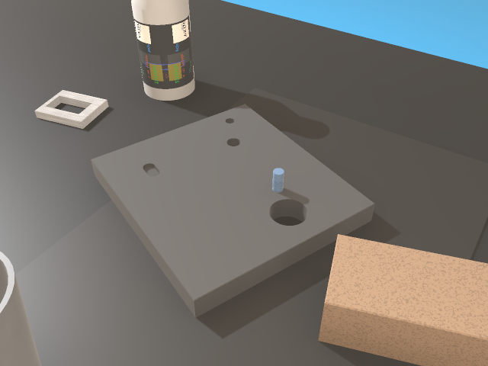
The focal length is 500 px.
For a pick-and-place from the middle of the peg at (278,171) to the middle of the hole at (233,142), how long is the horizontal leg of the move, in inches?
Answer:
~3 inches
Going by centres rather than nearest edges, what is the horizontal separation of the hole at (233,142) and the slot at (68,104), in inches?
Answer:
~8 inches
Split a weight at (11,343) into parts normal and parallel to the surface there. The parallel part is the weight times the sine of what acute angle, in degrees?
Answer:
~84 deg
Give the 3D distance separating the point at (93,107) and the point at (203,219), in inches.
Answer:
~9 inches
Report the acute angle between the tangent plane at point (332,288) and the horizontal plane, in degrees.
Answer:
~1 deg
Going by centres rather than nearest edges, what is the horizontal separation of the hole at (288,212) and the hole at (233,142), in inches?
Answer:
~4 inches
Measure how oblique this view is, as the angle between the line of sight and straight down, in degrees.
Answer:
~50 deg
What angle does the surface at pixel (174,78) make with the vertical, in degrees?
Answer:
~0 deg
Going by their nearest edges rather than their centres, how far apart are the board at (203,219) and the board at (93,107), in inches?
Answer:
~3 inches
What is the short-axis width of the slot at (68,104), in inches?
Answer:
~1 inch
